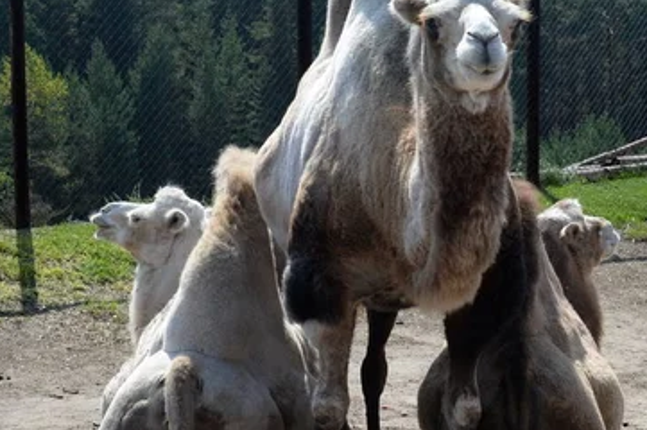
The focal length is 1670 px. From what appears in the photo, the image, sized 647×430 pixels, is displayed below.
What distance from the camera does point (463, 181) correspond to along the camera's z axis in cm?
527

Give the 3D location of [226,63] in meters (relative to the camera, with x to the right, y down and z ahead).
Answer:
(-1.36, -2.13, 23.52)

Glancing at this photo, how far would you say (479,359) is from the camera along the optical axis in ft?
19.2

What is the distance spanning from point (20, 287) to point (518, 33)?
18.1 feet

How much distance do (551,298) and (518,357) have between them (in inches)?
20.7

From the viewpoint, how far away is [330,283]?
225 inches

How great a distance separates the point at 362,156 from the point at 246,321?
0.88 metres

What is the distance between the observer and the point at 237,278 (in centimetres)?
629

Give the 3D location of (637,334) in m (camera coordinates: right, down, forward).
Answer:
(1.83, 0.69, 9.65)

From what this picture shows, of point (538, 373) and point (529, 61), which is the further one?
point (529, 61)

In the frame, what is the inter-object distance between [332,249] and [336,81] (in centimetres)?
72

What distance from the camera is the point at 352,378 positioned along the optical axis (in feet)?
28.3

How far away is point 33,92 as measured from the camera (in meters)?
24.8

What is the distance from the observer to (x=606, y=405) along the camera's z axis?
20.4ft

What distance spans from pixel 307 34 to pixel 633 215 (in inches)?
115

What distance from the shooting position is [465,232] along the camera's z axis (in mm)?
5339

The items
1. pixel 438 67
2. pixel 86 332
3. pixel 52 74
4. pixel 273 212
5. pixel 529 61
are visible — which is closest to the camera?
pixel 438 67

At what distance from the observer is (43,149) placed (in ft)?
80.4

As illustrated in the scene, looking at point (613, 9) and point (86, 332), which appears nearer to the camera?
point (86, 332)

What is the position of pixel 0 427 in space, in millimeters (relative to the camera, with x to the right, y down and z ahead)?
(-1452, 957, 7569)

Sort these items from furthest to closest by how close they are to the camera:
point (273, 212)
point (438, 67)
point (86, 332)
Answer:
point (86, 332)
point (273, 212)
point (438, 67)

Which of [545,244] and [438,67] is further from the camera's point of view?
[545,244]

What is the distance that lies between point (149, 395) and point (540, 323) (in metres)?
1.43
